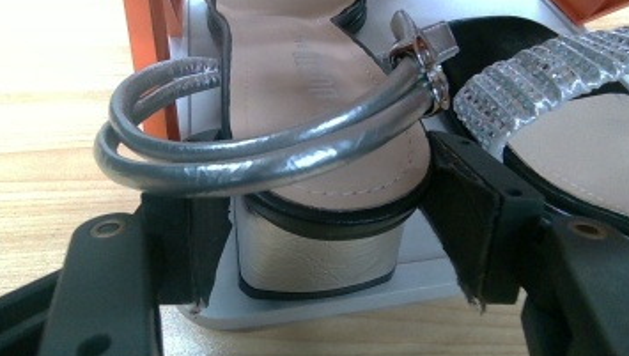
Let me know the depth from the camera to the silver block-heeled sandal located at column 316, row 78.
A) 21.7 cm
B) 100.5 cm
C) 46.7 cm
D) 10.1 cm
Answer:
D
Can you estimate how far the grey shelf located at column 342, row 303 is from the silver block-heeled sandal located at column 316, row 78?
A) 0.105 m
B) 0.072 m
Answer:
B
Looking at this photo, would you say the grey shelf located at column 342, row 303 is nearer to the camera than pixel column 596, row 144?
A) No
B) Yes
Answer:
B
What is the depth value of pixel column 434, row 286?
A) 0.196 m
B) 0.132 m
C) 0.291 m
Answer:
B
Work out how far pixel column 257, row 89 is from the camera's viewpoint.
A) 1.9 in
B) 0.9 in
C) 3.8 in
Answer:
C
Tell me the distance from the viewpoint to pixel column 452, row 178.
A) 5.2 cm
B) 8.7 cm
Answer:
B
